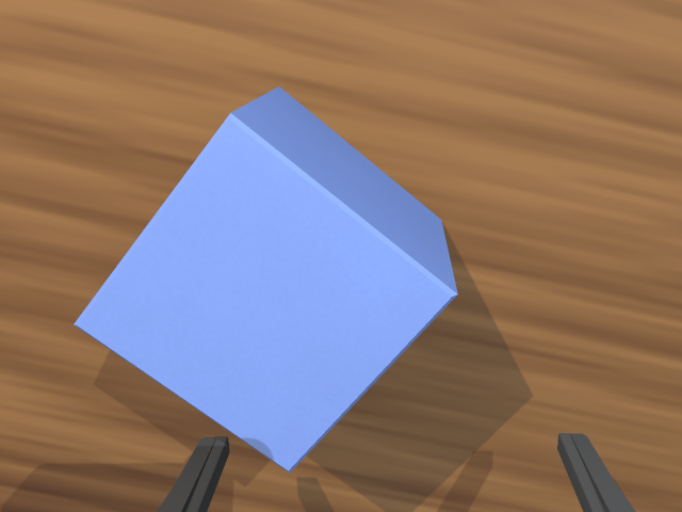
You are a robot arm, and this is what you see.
The direct distance between the spot at (x=22, y=335) and the cube at (x=276, y=281) works out to 9.6 centimetres.
Looking through the camera, the cube at (x=276, y=281) is about 11.7 centimetres away.
Along the camera's viewing axis, the spot at (x=559, y=75) is 14.8 centimetres out.
The direct distance between the spot at (x=513, y=291) and the spot at (x=559, y=75) works out to 5.2 centimetres.
